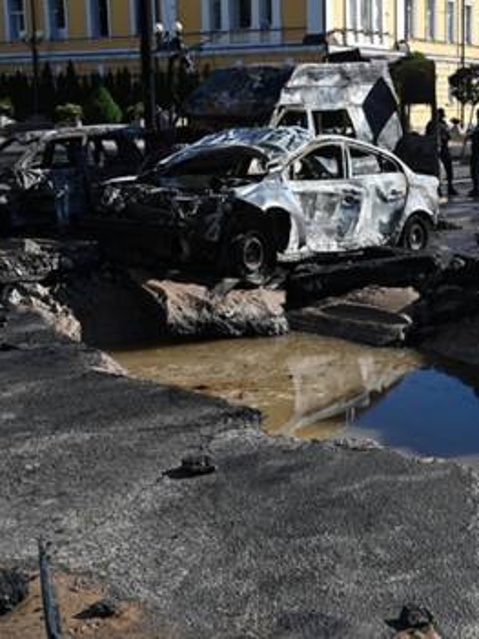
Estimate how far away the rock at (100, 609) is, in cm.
414.5
